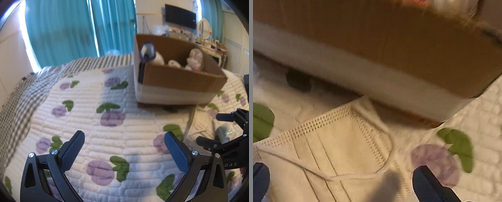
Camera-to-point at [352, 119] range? Roughly 14 centimeters from the viewpoint.
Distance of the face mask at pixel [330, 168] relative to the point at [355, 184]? Around 2 centimeters, point to point.
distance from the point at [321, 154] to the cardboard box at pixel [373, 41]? Straight line: 8 centimeters.
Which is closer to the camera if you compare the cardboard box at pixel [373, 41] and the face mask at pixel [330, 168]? Pretty sure it's the cardboard box.
